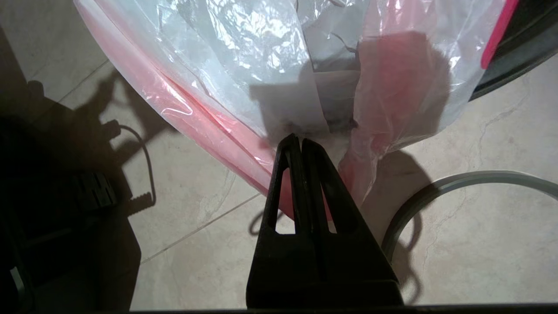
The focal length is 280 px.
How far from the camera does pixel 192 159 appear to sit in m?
0.425

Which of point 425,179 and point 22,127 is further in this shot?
point 22,127

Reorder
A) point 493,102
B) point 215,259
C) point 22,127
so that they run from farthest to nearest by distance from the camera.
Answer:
point 22,127 > point 215,259 > point 493,102

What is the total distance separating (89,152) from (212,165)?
224 millimetres

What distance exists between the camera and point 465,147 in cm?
33.8

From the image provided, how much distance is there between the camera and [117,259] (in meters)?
0.467

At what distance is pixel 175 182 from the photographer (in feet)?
1.424

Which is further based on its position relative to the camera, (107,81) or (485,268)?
(107,81)

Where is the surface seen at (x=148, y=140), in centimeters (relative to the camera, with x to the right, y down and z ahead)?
(-20.5, -2.7, 44.1)

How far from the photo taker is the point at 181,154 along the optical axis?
42.9 centimetres

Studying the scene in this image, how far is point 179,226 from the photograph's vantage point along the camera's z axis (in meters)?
0.437

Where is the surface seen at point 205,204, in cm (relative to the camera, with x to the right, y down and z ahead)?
(-11.2, 7.0, 42.5)

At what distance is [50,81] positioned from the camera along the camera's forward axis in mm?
478

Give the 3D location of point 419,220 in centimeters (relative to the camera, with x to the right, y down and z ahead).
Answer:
(17.6, 8.0, 35.5)

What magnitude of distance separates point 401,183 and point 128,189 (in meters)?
0.410

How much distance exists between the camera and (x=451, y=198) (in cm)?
34.5

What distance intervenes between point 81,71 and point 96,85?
38mm

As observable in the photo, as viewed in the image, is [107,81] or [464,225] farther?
[107,81]

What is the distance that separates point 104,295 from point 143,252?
0.112m

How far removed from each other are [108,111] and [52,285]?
0.846 ft

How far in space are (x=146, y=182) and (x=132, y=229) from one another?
0.269ft

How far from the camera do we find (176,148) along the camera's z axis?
0.430 meters

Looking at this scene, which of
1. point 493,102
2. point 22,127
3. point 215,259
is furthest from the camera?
point 22,127
